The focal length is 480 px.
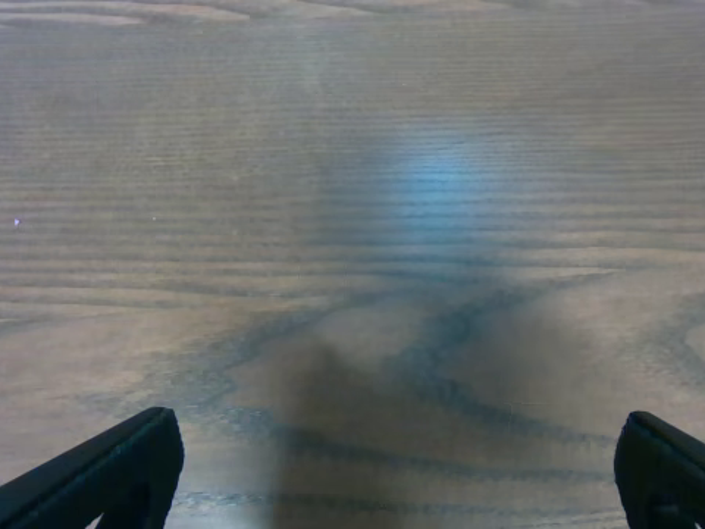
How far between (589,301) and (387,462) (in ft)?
0.368

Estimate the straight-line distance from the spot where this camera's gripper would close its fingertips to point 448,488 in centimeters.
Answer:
10.1

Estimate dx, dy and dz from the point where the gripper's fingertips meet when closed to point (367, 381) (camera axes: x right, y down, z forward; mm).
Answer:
(-1, 14, 101)

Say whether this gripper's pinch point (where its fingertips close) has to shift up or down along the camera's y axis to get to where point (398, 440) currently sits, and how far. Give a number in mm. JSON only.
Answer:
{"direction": "down", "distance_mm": 35}

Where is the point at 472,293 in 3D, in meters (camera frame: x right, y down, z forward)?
(0.053, 0.013, 0.209)

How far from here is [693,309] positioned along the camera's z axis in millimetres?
200

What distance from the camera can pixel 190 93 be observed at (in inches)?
10.39

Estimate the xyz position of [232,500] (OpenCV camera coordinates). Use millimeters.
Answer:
(-44, 87, 180)

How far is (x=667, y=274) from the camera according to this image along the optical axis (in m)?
0.208

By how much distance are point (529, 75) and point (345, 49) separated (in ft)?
0.346

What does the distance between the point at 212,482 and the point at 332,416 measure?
5.0 cm

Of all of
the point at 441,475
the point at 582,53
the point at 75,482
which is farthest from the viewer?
the point at 582,53

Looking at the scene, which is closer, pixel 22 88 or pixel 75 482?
pixel 75 482

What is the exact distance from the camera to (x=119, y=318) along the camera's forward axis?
0.212m

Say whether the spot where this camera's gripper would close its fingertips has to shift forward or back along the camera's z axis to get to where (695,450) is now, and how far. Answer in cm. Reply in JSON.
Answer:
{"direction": "back", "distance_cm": 2.4}

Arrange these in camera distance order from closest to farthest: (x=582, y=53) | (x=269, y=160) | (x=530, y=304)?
(x=530, y=304) → (x=269, y=160) → (x=582, y=53)

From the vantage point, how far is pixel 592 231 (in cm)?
21.9

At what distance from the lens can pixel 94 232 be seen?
23.1 centimetres

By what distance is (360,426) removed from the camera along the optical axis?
0.188m

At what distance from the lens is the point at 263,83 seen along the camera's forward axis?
265 mm

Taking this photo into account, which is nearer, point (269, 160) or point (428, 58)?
point (269, 160)

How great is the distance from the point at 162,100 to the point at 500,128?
18.0cm

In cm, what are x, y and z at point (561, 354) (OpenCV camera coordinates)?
(8.9, 3.8, 19.5)

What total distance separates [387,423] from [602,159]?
0.563ft

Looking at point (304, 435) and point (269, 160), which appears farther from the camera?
point (269, 160)

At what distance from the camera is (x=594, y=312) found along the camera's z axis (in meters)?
0.202

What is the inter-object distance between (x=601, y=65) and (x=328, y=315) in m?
0.213
